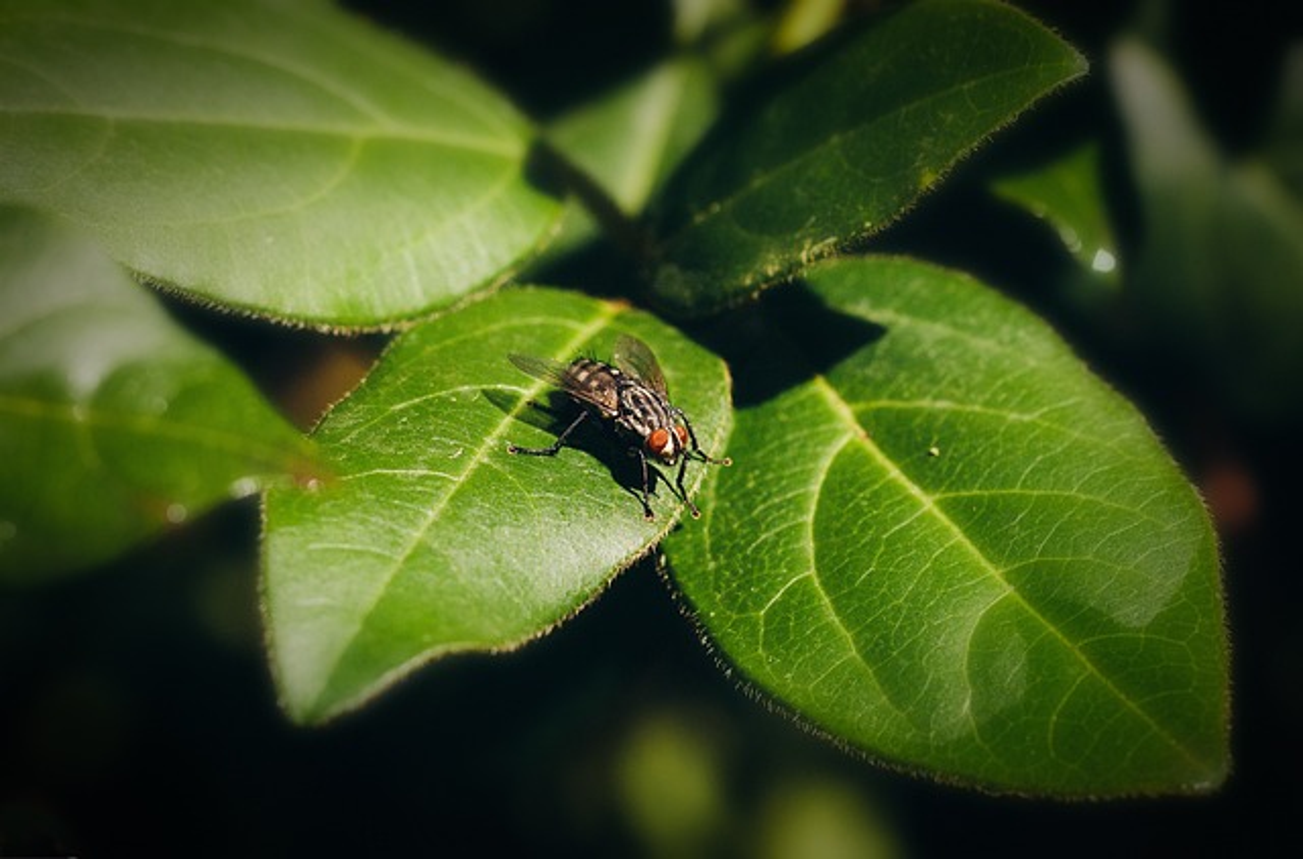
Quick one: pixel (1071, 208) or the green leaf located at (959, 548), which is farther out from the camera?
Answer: pixel (1071, 208)
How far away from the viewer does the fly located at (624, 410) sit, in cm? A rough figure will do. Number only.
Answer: 8
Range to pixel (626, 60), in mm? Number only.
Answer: 98
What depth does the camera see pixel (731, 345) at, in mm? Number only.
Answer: 77
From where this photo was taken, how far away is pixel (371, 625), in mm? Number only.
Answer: 58
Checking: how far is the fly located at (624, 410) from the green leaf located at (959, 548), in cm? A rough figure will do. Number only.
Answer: 2
